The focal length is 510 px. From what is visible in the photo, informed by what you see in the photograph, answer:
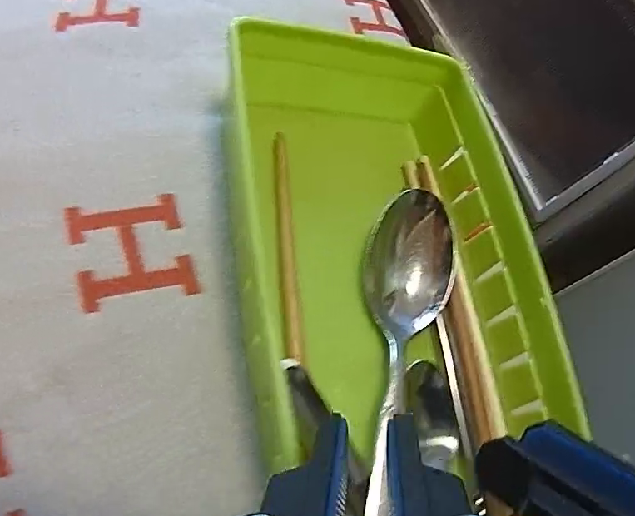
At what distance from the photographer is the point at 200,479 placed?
6.26 inches

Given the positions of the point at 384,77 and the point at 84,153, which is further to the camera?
the point at 384,77

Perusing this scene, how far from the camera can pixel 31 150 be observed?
0.617ft

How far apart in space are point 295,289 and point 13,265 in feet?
0.36

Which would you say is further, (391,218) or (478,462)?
(391,218)

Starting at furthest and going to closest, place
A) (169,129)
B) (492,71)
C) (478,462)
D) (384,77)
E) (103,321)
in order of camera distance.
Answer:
1. (492,71)
2. (384,77)
3. (169,129)
4. (103,321)
5. (478,462)

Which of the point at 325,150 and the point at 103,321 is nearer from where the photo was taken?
the point at 103,321

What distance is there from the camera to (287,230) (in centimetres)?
21.1

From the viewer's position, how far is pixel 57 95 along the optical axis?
0.20 m

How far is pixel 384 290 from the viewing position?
0.656ft

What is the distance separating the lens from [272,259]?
0.20 meters

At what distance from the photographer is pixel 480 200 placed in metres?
0.22

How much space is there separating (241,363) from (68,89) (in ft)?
0.48

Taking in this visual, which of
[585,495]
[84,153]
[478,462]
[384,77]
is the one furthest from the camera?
[384,77]

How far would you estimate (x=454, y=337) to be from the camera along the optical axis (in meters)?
0.21

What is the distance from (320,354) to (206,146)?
4.05 inches

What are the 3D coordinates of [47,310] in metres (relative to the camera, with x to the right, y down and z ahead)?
(-0.098, 0.017, 0.165)

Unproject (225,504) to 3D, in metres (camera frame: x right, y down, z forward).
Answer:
(-0.033, 0.083, 0.158)

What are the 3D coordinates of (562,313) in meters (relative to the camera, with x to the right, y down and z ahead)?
(0.331, 0.073, 0.635)

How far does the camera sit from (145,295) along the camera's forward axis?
18.1 cm

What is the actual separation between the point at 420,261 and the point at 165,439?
121mm

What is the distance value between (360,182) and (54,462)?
17.6 centimetres

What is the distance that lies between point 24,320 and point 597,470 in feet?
0.65
